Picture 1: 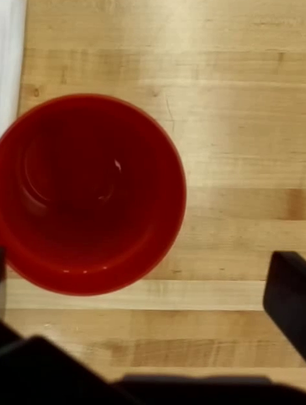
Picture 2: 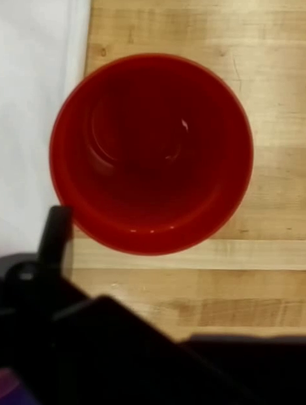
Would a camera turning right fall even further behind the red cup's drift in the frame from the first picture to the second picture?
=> no
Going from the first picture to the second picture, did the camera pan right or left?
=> left
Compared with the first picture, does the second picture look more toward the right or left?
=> left
